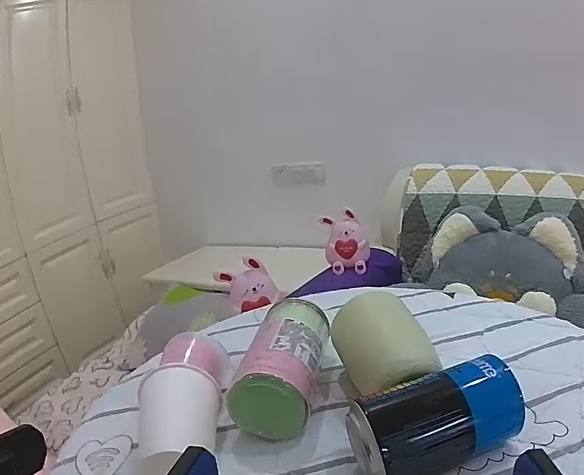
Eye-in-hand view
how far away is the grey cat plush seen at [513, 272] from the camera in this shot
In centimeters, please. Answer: 81.7
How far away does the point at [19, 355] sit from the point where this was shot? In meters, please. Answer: 1.528
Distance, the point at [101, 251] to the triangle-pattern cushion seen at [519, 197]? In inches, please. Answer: 69.6
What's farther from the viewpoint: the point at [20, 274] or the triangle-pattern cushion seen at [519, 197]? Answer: point at [20, 274]
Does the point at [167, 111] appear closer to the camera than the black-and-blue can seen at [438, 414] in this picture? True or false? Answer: false
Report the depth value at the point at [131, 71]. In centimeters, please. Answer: 194.3
